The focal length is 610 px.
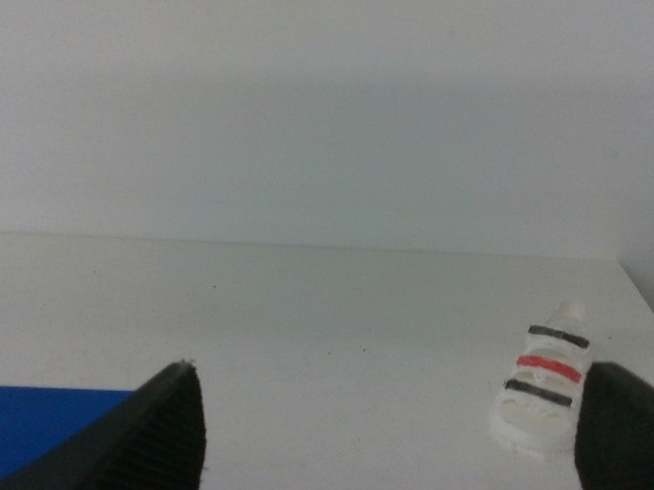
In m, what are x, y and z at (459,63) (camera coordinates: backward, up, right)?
(-0.568, 0.168, 0.123)

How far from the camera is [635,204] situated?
605 mm

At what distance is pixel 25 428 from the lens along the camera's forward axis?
39.2 centimetres

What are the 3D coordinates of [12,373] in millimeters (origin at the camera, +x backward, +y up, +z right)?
(-450, -92, -224)

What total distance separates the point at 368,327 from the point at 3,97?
43.3 cm

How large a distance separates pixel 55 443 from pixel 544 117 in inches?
19.10

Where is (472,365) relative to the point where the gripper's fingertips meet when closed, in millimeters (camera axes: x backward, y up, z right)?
(-338, -57, 96)

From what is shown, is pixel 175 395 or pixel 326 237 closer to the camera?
pixel 175 395

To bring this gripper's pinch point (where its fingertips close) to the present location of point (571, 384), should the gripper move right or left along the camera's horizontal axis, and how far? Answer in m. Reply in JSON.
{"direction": "right", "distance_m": 0.135}

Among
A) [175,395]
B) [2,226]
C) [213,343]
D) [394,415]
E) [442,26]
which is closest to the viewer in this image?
[175,395]

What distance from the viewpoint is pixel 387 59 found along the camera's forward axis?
572 millimetres

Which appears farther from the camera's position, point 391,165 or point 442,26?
point 391,165

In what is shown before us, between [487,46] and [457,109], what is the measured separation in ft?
0.20

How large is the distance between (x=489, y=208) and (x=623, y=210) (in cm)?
13.1

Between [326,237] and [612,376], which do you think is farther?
[326,237]

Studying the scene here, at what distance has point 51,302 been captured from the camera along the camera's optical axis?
549 millimetres

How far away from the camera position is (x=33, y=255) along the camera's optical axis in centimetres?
64.2

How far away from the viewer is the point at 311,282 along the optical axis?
58.3cm

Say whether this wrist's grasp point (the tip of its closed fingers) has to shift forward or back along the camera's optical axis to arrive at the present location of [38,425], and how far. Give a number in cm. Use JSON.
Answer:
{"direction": "forward", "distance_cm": 27.7}

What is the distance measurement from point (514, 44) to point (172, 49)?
318 millimetres

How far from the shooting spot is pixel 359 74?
0.58 metres

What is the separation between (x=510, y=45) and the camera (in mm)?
557

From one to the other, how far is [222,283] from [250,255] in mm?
67

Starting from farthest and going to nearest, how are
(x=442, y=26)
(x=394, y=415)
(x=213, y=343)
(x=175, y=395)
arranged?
1. (x=442, y=26)
2. (x=213, y=343)
3. (x=394, y=415)
4. (x=175, y=395)

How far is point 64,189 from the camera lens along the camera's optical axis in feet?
2.18

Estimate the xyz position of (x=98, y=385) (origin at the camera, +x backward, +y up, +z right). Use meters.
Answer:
(-0.435, -0.098, -0.158)

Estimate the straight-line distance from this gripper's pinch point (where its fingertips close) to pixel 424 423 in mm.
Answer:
295
